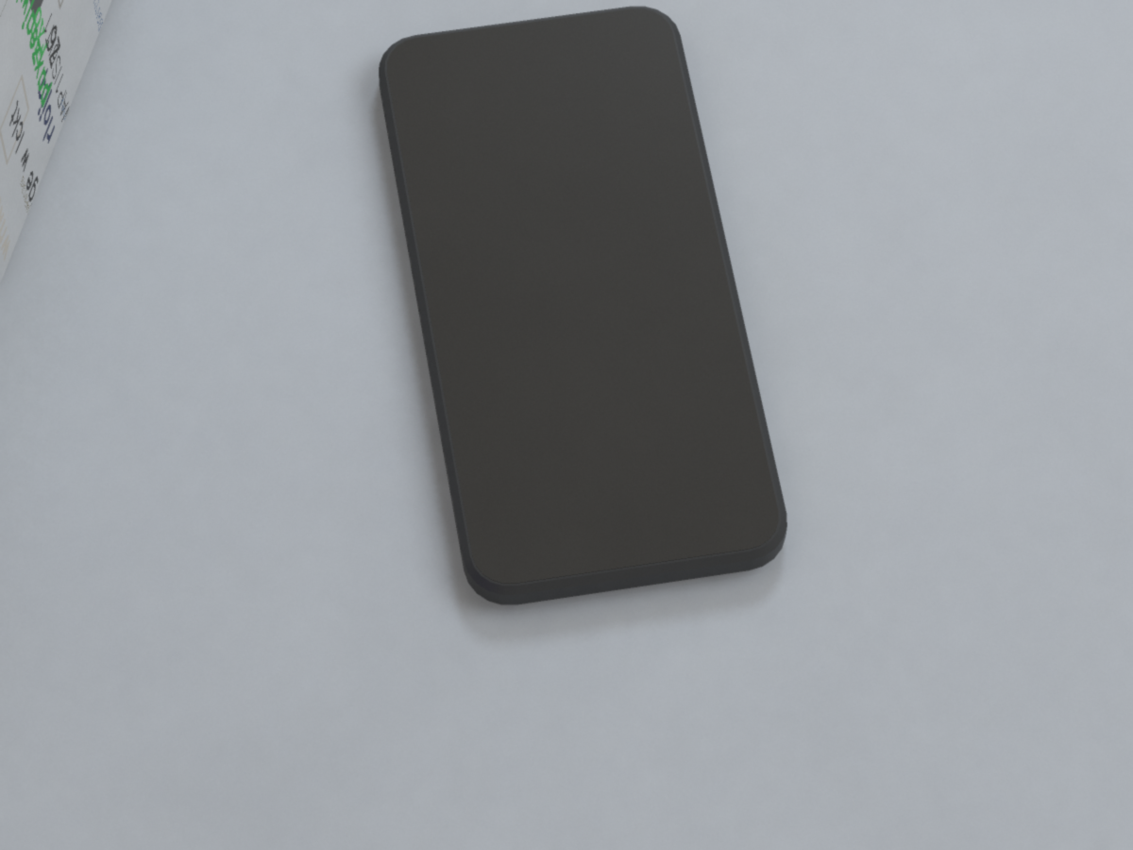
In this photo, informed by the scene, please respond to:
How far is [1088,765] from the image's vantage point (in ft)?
2.665

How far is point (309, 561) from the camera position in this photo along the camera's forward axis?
834 mm

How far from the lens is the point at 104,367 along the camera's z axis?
0.857 meters

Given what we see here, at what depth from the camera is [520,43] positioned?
89.1cm

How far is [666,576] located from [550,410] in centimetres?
4.7

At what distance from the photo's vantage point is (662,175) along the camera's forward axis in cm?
87.3

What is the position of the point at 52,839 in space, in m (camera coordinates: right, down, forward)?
(-0.109, 0.088, 0.802)

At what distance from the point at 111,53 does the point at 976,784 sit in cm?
27.1

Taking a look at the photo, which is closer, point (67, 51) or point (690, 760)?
point (690, 760)

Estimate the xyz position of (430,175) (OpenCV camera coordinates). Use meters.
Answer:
(-0.031, -0.058, 0.873)

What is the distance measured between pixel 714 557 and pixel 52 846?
15.5 cm

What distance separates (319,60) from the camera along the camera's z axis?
89.8 centimetres

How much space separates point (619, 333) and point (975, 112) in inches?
4.22

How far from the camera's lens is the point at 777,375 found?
2.814 ft

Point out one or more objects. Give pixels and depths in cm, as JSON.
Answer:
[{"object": "phone", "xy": [578, 307], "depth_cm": 85.6}]

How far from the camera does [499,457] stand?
0.837 m
